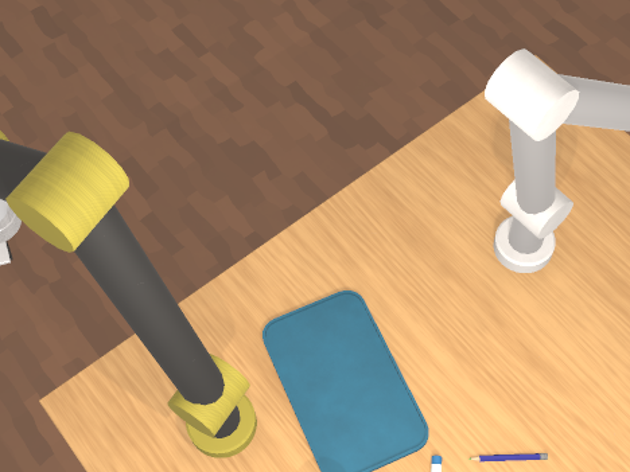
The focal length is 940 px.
Q: Estimate the distance between the camera and pixel (404, 104).
A: About 2.72 m
Q: How far is pixel (527, 75) from the pencil seen at (510, 457)?
A: About 0.64 m
Q: From the camera, how far is the tray seen at (345, 386)?
A: About 1.56 m
Q: How far is pixel (527, 75) from where the picture was taken?
A: About 1.15 m
Q: Say which is nearer to the lens: pixel (493, 457) or pixel (564, 54).
A: Pixel (493, 457)
